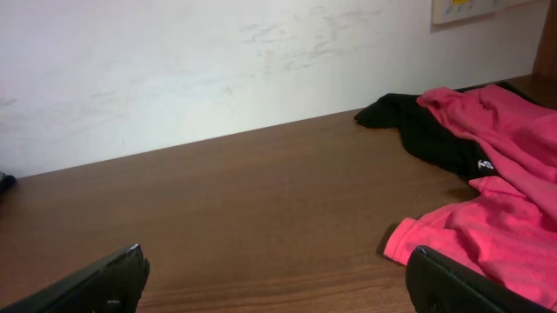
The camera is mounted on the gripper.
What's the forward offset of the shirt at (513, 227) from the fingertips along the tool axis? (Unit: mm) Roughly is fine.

Roughly 141 millimeters.

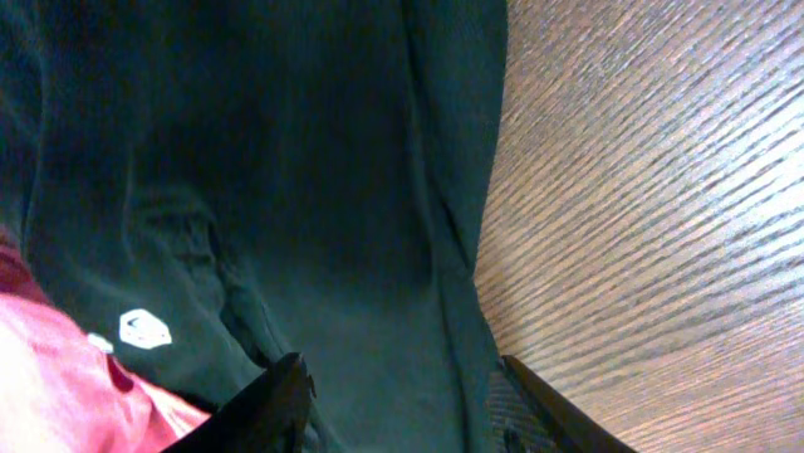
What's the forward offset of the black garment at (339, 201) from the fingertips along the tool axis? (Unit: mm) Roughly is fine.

Roughly 50 millimeters.

